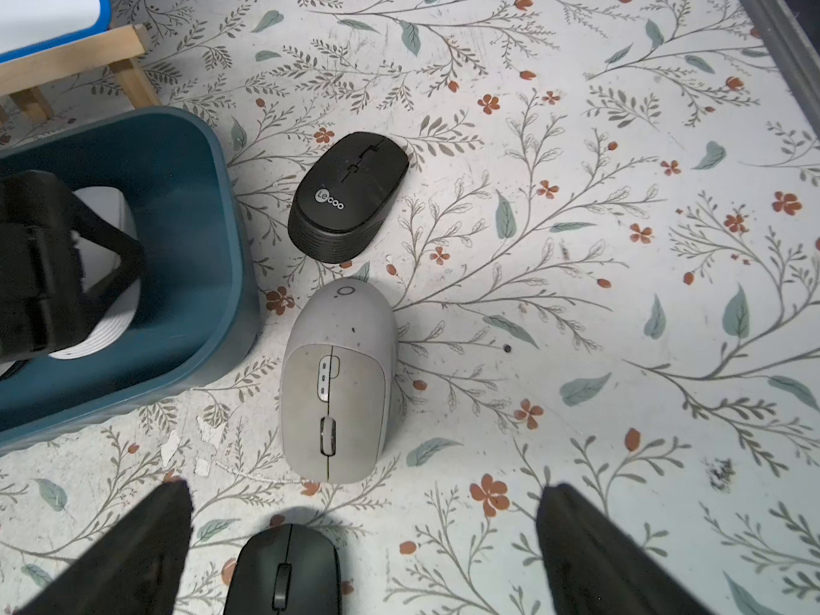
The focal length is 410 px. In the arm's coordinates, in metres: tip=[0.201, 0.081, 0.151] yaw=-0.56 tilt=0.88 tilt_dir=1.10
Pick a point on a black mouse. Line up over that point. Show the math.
Black mouse: pixel (283, 606)
Where the gripper would land: (397, 481)
Error right in the image ≈ -0.053 m
Error up in the image ≈ -0.050 m
Image right, in the arm's axes = (cos(yaw), sin(yaw)) = (cos(-0.56), sin(-0.56)) = (0.847, -0.531)
Image up, in the arm's axes = (-sin(yaw), cos(yaw)) = (0.531, 0.847)
Move = error right · image right + error up · image up = -0.053 · (0.847, -0.531) + (-0.050) · (0.531, 0.847) = (-0.071, -0.014) m
Target = tip + move = (0.201, 0.081) + (-0.071, -0.014) = (0.130, 0.067) m
Length of the move = √((-0.071)² + (-0.014)²) = 0.072 m
Already lined up (within 0.02 m)? 0.072 ≥ 0.02, so no
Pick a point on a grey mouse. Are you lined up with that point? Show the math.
Grey mouse: pixel (343, 338)
Where the gripper would land: (397, 481)
Error right in the image ≈ -0.026 m
Error up in the image ≈ 0.065 m
Image right, in the arm's axes = (cos(yaw), sin(yaw)) = (cos(-0.56), sin(-0.56)) = (0.847, -0.531)
Image up, in the arm's axes = (-sin(yaw), cos(yaw)) = (0.531, 0.847)
Move = error right · image right + error up · image up = -0.026 · (0.847, -0.531) + 0.065 · (0.531, 0.847) = (0.012, 0.069) m
Target = tip + move = (0.201, 0.081) + (0.012, 0.069) = (0.213, 0.150) m
Length of the move = √(0.012² + 0.069²) = 0.070 m
Lined up (within 0.02 m)? 0.070 ≥ 0.02, so no
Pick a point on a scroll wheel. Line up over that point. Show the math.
Scroll wheel: pixel (327, 422)
Where the gripper would land: (397, 481)
Error right in the image ≈ -0.034 m
Error up in the image ≈ 0.026 m
Image right, in the arm's axes = (cos(yaw), sin(yaw)) = (cos(-0.56), sin(-0.56)) = (0.847, -0.531)
Image up, in the arm's axes = (-sin(yaw), cos(yaw)) = (0.531, 0.847)
Move = error right · image right + error up · image up = -0.034 · (0.847, -0.531) + 0.026 · (0.531, 0.847) = (-0.015, 0.040) m
Target = tip + move = (0.201, 0.081) + (-0.015, 0.040) = (0.186, 0.121) m
Length of the move = √((-0.015)² + 0.040²) = 0.043 m
Already lined up (within 0.02 m)? 0.043 ≥ 0.02, so no
